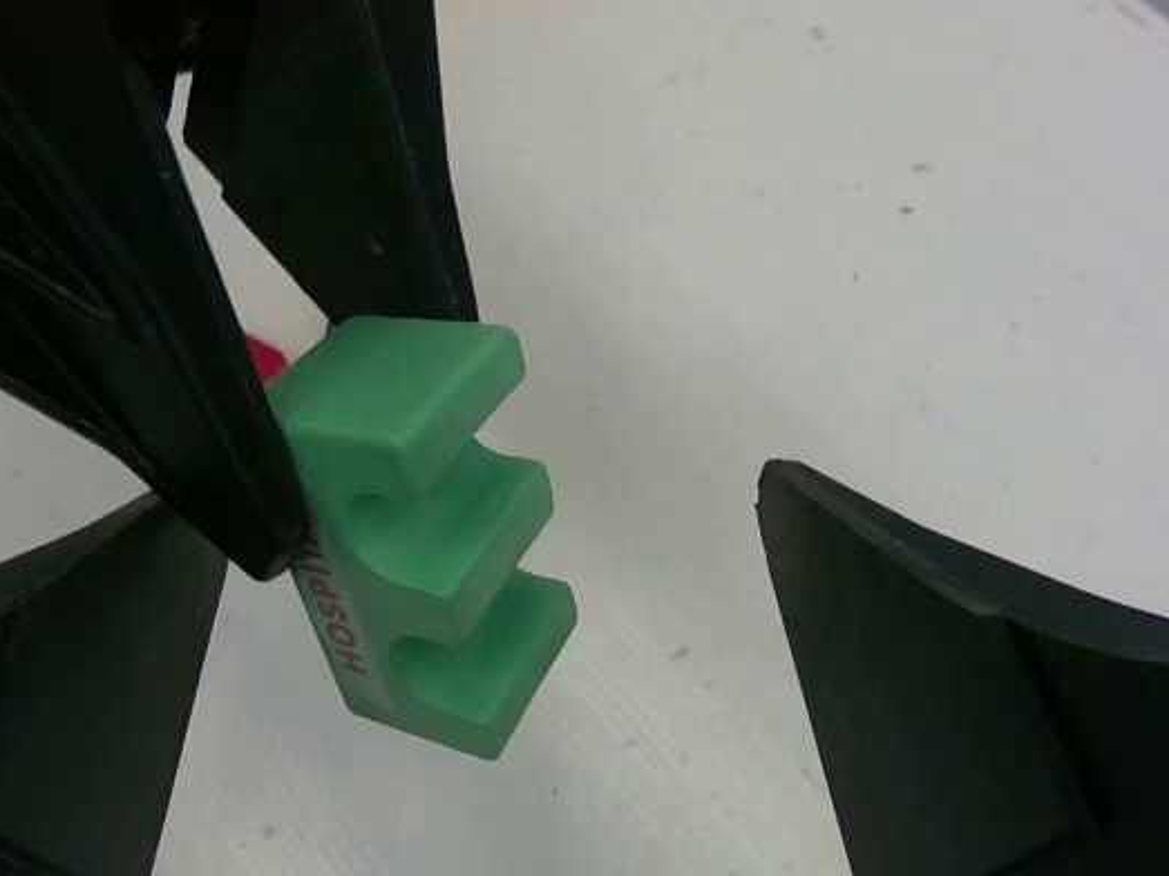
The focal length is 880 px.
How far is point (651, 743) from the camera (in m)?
0.316
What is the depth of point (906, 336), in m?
0.383
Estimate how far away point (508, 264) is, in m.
0.390
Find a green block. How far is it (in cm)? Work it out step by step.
Position in the image: (439, 635)
Edges: (378, 319), (468, 752)
Apparent size = √((468 − 378)² + (752 − 319)²) = 442 px
Physical size ≈ 6.6 cm
Distance from the camera = focal length × physical size ÷ apparent size = 880 × 6.6 ÷ 442 = 13.1 cm
